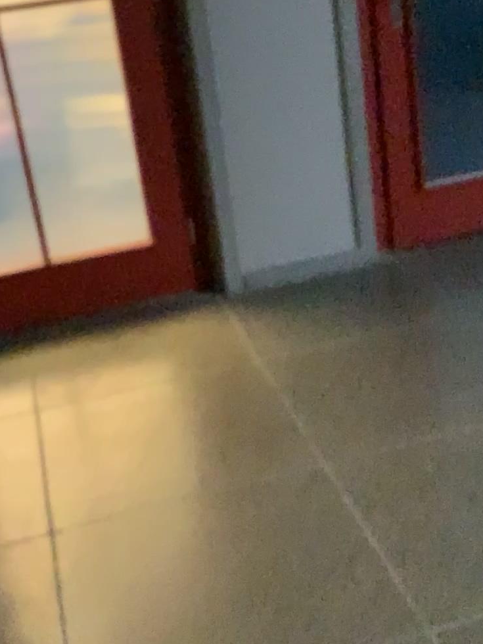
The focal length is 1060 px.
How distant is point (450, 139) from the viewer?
4034 mm

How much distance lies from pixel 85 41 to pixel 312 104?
82 cm

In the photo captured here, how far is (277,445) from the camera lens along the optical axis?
112 inches

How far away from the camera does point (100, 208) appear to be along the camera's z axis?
375cm

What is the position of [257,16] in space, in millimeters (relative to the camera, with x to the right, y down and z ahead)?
(57, -1045, 3580)

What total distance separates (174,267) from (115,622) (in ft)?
5.98

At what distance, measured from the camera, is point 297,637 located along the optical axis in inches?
84.1

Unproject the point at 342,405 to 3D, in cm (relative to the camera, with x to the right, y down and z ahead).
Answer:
(28, 23, 300)

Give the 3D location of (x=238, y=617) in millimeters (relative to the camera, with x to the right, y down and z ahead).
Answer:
(-5, 602, 2217)

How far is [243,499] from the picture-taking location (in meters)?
2.63

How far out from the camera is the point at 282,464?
108 inches

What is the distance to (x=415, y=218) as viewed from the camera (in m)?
4.03

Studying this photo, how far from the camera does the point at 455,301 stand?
11.7 ft

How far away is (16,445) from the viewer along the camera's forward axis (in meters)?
3.04

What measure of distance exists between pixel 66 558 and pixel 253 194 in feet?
5.59
